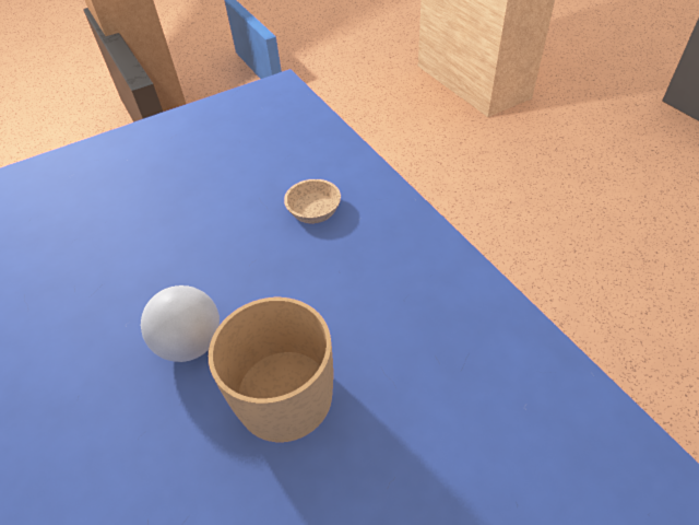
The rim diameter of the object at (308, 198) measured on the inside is 6 centimeters.
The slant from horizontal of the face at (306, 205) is 0 degrees.
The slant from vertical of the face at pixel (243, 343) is 3 degrees.
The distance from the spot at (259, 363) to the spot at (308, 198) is 22 centimeters.
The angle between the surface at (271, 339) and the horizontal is 85 degrees.
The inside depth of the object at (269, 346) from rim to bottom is 7 centimeters.
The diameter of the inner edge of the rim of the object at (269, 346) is 8 centimeters.
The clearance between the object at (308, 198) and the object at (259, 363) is 16 centimeters.
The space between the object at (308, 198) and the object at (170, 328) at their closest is 14 centimeters.
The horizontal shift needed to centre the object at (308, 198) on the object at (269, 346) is 23 centimeters.
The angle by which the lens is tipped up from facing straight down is 41 degrees.
